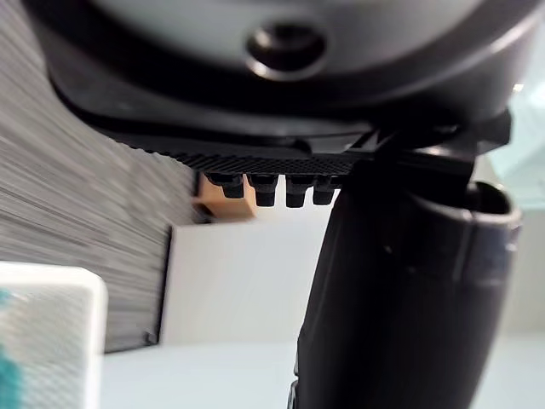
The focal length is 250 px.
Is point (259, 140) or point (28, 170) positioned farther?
point (28, 170)

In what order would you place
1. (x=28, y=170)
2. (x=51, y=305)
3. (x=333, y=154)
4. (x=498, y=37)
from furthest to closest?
(x=28, y=170), (x=51, y=305), (x=333, y=154), (x=498, y=37)

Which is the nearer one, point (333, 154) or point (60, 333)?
point (333, 154)

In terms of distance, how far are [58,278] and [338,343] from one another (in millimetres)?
293

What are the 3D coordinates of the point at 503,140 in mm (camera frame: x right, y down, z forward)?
(44, -15, 51)

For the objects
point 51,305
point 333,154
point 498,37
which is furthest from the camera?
point 51,305

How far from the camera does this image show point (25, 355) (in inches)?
9.87

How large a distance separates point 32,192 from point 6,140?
0.534ft

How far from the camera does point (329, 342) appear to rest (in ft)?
0.20

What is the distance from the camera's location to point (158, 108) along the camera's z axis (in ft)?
0.18

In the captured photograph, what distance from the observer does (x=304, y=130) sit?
2.28 inches

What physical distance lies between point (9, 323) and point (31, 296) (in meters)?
0.04

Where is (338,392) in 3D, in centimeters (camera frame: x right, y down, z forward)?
(1.4, 4.3, 6.3)

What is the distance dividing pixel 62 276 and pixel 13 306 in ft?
0.22

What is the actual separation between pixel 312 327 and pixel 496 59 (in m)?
0.07

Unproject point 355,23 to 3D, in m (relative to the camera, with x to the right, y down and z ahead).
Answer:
(0.012, -0.031, 0.041)

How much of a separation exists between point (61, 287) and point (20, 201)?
0.76 m

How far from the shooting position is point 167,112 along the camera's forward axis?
5.6cm

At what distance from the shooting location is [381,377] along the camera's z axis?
0.06 m

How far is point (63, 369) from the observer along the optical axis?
0.26m

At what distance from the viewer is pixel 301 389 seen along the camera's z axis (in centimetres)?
7.5

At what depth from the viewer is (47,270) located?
22.8cm

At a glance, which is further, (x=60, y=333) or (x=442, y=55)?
(x=60, y=333)
